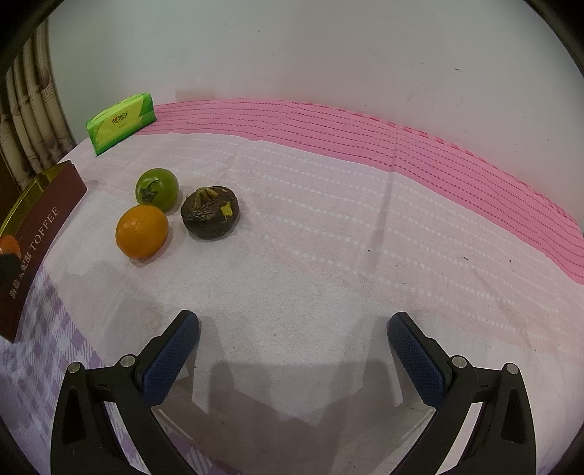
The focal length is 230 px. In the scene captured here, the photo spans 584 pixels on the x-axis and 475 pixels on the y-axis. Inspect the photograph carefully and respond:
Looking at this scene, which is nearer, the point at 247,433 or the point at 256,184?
the point at 247,433

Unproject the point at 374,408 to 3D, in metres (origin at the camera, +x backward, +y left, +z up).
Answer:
(-0.084, -0.040, -0.078)

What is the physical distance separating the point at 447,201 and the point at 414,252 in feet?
0.284

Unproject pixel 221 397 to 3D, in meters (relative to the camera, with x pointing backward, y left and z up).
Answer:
(-0.088, 0.035, -0.073)

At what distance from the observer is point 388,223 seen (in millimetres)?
155

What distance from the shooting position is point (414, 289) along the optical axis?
123 millimetres

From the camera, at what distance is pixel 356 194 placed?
0.174m

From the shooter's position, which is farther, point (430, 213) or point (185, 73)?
point (185, 73)

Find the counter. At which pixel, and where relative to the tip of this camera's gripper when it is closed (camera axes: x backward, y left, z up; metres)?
(329,256), offset (-0.009, -0.021, 0.031)

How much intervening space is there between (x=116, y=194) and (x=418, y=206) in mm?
298

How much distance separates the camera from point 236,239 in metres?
0.146

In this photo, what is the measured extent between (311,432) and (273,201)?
152 mm

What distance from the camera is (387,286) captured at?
125 millimetres

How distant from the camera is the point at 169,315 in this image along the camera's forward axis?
11.3cm

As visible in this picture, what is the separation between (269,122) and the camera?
0.858 ft

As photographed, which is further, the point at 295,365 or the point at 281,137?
the point at 281,137

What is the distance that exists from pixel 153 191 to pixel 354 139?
0.712 feet

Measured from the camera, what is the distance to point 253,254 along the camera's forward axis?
0.456 ft
